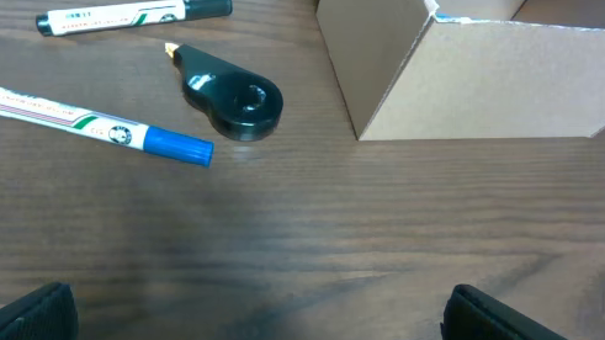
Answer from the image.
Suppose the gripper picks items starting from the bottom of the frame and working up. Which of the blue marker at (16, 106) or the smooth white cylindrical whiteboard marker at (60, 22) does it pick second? The smooth white cylindrical whiteboard marker
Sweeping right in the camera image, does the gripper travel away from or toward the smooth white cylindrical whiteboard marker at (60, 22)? Away from
